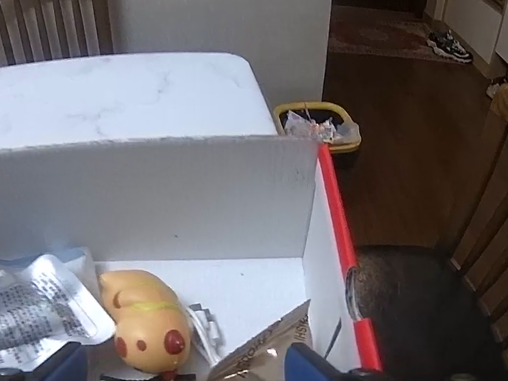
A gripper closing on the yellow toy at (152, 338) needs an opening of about 4 centimeters.
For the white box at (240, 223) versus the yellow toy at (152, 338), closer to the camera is the yellow toy.
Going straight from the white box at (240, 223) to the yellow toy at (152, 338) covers 11 centimeters.
